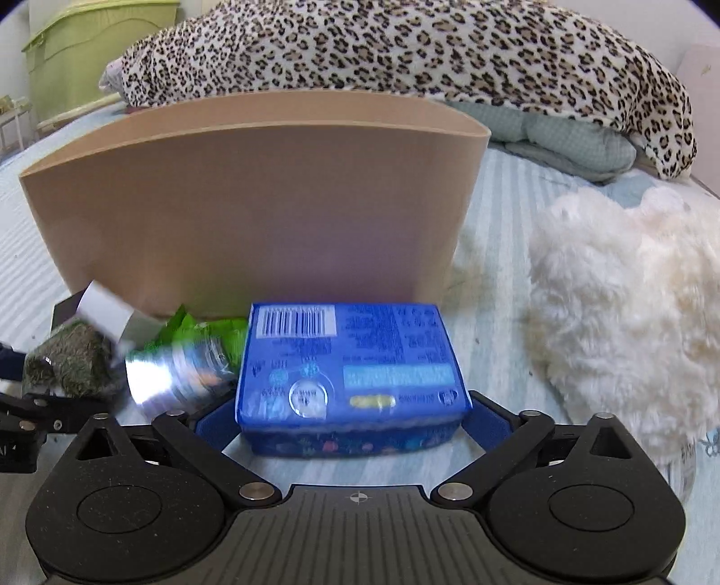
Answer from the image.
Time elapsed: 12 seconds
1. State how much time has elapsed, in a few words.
12 seconds
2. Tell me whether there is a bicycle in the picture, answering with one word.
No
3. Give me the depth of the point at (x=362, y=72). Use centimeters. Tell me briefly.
It's roughly 51 centimeters from the lens.
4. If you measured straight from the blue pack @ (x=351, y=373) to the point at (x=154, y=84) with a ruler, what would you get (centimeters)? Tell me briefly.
Somewhere around 98 centimeters.
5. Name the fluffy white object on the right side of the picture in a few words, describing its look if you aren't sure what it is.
A fluffy white furry item
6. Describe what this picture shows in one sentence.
A black gripper is at a blue box on a striped light-blue surface, with a beige bin behind it, a few small items to the left, a fluffy white item to the right and leopard-print fabric in the background.
